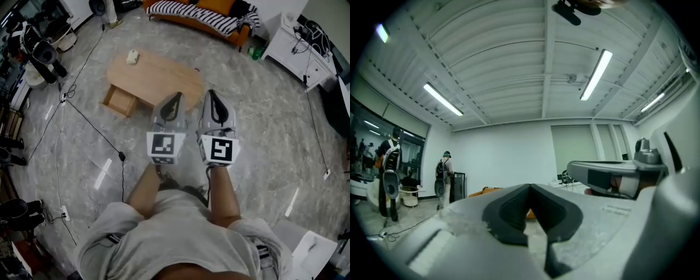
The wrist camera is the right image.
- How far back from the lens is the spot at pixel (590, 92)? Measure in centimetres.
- About 119.4 centimetres.
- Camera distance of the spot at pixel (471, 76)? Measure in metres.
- About 1.133 metres.
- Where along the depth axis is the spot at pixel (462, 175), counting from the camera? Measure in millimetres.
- About 2099 millimetres.
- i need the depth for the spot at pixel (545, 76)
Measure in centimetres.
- About 112.8 centimetres.
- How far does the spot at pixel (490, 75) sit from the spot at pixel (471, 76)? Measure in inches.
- About 14.7 inches.
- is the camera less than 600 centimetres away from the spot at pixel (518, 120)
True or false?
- True.
